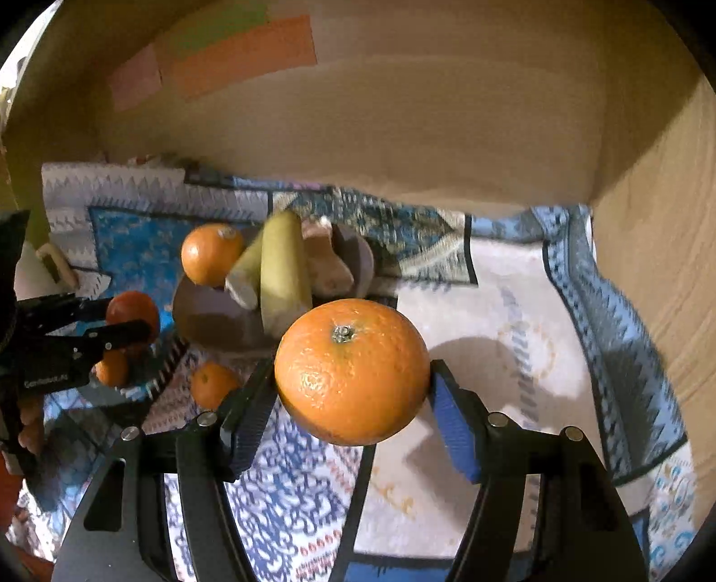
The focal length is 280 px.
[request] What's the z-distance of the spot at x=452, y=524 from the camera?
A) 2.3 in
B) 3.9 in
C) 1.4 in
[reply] B
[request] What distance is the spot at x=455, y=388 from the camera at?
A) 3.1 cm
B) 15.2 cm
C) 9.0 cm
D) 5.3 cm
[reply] C
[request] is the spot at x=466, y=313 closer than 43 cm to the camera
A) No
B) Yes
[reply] B
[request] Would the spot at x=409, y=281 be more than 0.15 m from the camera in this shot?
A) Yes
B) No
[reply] A
